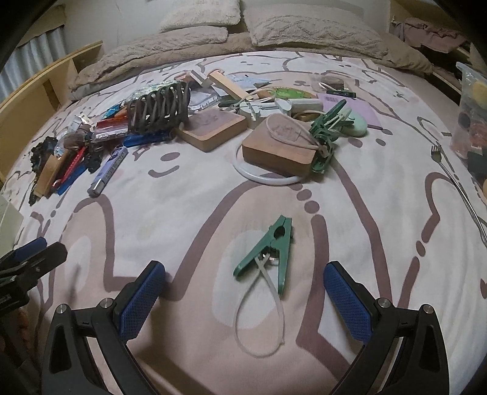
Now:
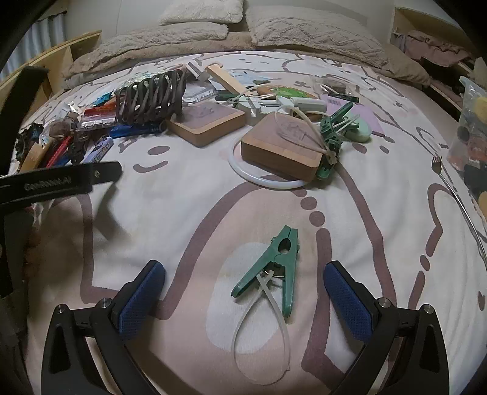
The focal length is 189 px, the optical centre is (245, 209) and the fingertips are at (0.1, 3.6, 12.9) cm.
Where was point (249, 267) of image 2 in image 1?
[248, 251]
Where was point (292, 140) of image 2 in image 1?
[286, 141]
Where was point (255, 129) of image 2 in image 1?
[253, 133]
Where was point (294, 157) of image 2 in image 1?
[288, 156]
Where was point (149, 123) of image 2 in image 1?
[160, 132]
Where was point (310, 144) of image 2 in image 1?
[303, 143]
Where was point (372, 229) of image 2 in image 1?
[364, 215]
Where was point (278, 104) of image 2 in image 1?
[276, 107]
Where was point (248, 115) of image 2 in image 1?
[249, 120]
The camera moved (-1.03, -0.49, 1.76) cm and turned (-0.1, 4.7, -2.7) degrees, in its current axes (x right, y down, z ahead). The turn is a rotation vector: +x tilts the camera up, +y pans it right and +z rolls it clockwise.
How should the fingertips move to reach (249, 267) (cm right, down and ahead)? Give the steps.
Match in image 1: (248, 251)
Lens distortion: small
Corrected for the turn = (248, 251) rotated by (0.1, -4.7, 2.7) degrees = (231, 250)
Shift in x = 231 - 249 = -18 px
Pixels from centre = 231 - 245 = -14 px
Depth = (focal length × move right - pixels from centre × move ahead) / shift = (189 × (-1.03) - (-14) × 1.76) / (-18) = (-194.67 - (-24.64)) / (-18) = -170.03 / (-18) = 9.4 cm
Right of the camera = (x - centre x) × depth / focal length = (249 - 245) × 9.4 / 189 = 0.2 cm
Down from the camera = (y - centre y) × depth / focal length = (267 - 209) × 9.4 / 189 = 2.9 cm
Offset = (right, down, depth) - fingertips = (0.2, 2.9, 9.4) - (0.1, 3.6, 12.9) = (0.1, -0.7, -3.5) cm
Between the fingers? maybe
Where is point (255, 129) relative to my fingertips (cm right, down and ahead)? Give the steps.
Match in image 1: (253, 133)
Lens distortion: too large to triangulate
Estimated depth ≈ 14.8 cm
Right of the camera ≈ 0.8 cm
Down from the camera ≈ -6.7 cm
Offset = (right, down, depth) - fingertips = (0.8, -6.7, 14.8) - (0.1, 3.6, 12.9) = (0.7, -10.3, 1.9) cm
Between the fingers? no
